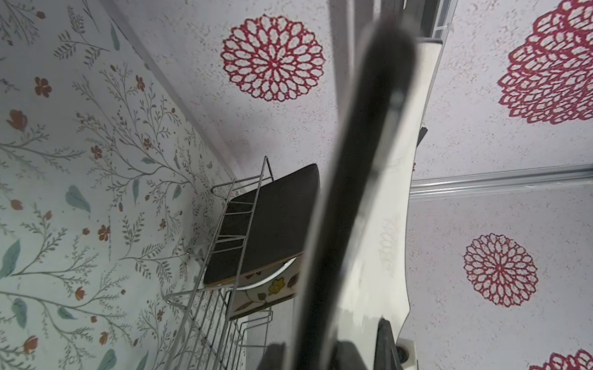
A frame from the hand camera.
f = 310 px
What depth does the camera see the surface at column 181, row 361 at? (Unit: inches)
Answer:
Approx. 18.2 in.
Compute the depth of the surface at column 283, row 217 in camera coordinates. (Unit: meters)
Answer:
Approx. 0.493 m.
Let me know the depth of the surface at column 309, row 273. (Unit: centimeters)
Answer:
Approx. 8.1 cm.
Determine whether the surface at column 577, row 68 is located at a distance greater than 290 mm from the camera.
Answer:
Yes.
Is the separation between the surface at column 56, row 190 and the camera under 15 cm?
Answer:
No.
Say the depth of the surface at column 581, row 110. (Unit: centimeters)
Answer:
Approx. 60.1 cm.
